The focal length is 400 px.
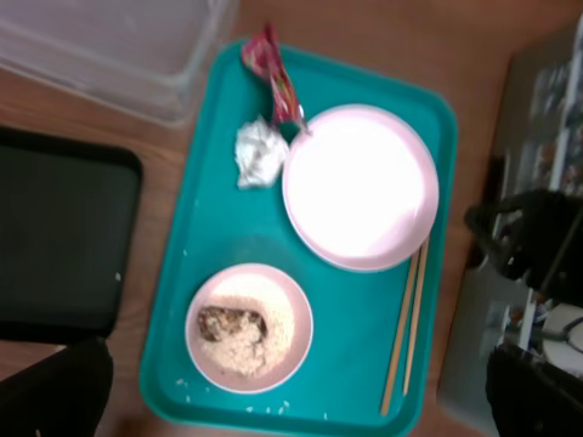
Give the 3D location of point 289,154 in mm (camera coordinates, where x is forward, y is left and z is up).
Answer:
(421, 2, 68)

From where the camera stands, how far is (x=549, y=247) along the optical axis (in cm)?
24.9

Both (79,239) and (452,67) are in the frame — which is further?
(452,67)

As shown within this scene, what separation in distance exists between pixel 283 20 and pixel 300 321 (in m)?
0.350

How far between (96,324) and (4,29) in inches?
10.64

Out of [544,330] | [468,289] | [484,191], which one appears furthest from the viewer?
[484,191]

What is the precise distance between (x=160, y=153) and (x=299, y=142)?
5.84 inches

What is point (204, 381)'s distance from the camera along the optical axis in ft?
1.327

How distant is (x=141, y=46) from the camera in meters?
0.428

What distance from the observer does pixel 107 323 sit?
0.392 m

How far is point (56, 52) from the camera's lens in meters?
0.343

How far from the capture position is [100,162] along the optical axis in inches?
15.96

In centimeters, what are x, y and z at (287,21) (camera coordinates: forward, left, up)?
(47.2, 0.5, 23.6)

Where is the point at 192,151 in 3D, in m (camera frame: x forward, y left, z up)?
(0.418, 0.104, 0.071)

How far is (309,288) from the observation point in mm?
436

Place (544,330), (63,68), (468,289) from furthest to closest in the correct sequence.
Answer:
(468,289) → (544,330) → (63,68)

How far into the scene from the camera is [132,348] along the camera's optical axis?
1.295 feet

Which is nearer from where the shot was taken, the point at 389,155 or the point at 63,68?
the point at 63,68

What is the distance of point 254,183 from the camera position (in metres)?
0.417

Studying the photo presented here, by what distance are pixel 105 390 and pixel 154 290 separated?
32.6 cm

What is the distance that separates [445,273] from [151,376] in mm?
348

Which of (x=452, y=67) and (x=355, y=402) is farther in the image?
(x=452, y=67)

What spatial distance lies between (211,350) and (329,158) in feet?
0.795
